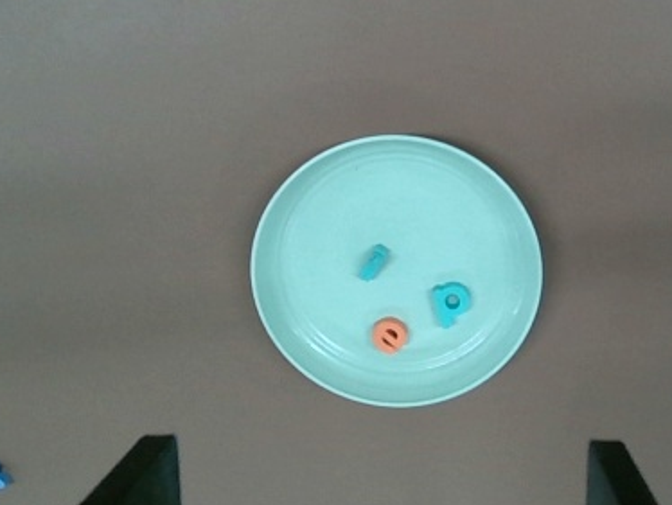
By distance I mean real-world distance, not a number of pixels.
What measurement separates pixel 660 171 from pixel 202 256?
32.9 centimetres

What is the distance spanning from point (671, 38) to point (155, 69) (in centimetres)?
34.3

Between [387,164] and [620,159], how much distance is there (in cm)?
15.9

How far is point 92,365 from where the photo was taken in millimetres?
570

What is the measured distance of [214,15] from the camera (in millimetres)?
462

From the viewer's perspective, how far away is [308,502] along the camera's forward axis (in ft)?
1.912

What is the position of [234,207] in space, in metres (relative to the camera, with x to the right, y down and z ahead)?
(-0.070, -0.032, 0.506)

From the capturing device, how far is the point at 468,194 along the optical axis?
47.0 centimetres

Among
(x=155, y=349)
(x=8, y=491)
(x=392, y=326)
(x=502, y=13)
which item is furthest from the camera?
(x=8, y=491)

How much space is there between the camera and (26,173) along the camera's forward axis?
0.523m

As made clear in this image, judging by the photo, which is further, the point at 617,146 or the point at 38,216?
the point at 38,216

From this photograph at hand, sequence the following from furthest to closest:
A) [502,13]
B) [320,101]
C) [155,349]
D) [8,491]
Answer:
[8,491] > [155,349] > [320,101] > [502,13]

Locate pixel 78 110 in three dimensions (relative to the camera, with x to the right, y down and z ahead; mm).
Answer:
(-176, -99, 500)

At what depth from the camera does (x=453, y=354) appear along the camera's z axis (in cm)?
50.7

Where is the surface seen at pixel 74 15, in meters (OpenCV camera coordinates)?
(-0.172, -0.158, 0.478)

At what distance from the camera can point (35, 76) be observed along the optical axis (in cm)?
49.7

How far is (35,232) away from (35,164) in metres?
0.051

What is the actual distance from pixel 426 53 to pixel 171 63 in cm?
17.2

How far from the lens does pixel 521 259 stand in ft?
1.542

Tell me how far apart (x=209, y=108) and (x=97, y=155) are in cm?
8.8

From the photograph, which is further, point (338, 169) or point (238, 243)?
point (238, 243)

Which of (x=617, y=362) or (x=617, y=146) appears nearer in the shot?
(x=617, y=146)

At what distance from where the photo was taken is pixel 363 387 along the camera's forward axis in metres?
0.516
